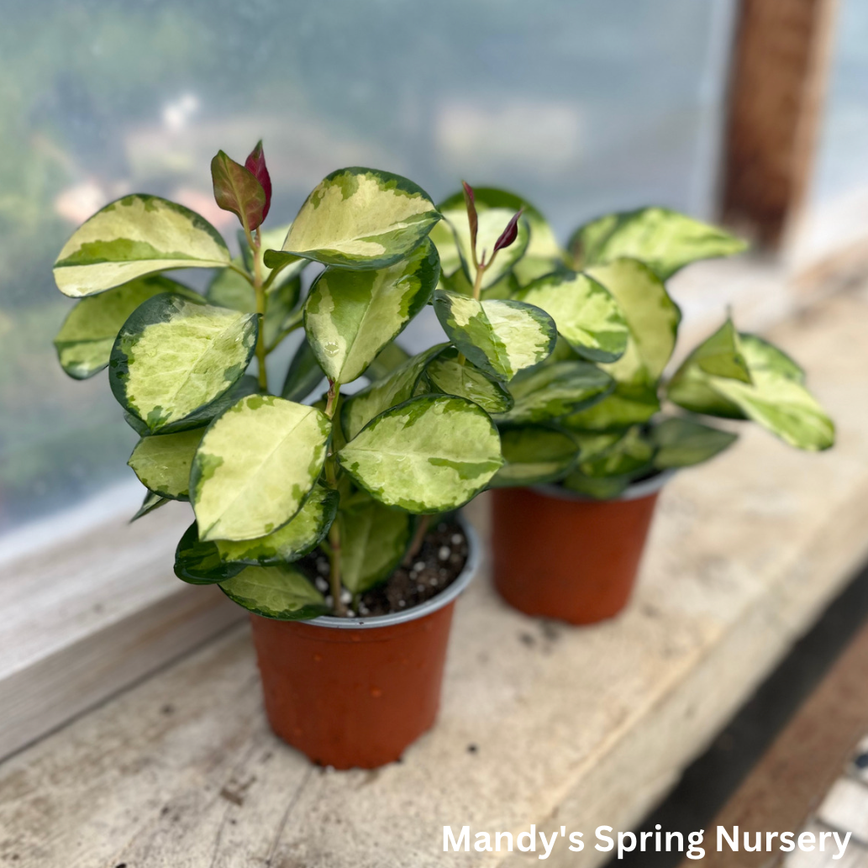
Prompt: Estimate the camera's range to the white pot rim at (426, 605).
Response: 62.5 centimetres

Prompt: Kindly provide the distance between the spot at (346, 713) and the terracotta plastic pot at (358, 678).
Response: 2.6 centimetres

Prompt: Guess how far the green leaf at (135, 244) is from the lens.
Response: 56.8 centimetres

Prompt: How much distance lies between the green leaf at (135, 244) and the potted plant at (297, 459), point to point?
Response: 12.3 centimetres

